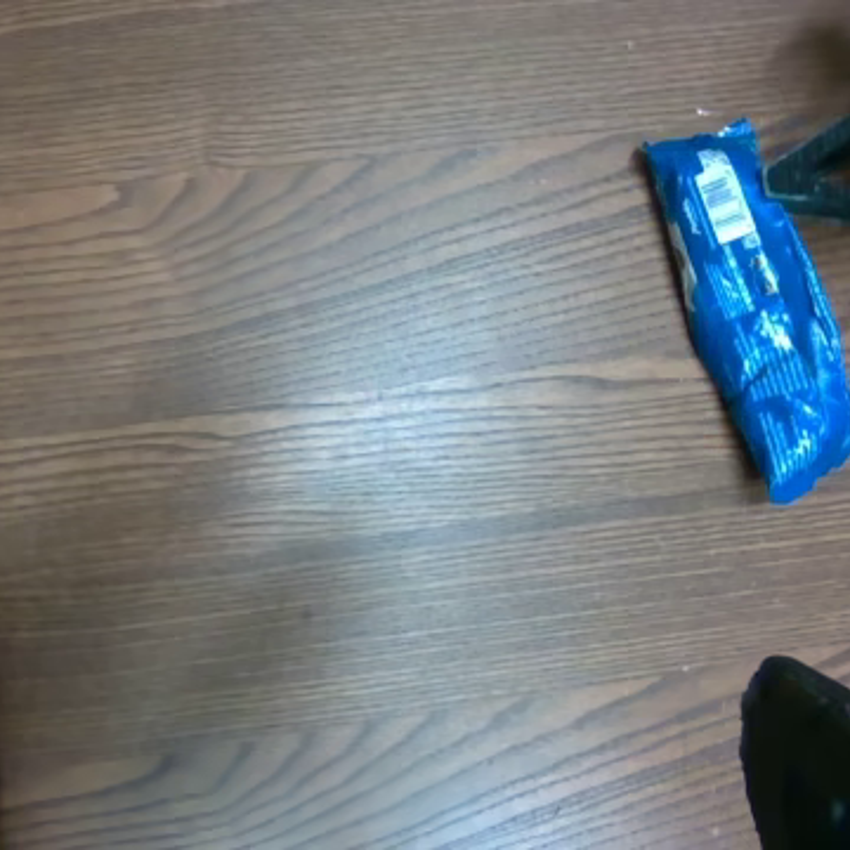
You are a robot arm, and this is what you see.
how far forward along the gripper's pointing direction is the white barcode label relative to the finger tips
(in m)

0.317 m

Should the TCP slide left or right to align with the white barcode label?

Right

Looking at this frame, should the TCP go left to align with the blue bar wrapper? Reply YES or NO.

NO

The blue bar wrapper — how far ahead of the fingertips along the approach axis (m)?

0.289 m

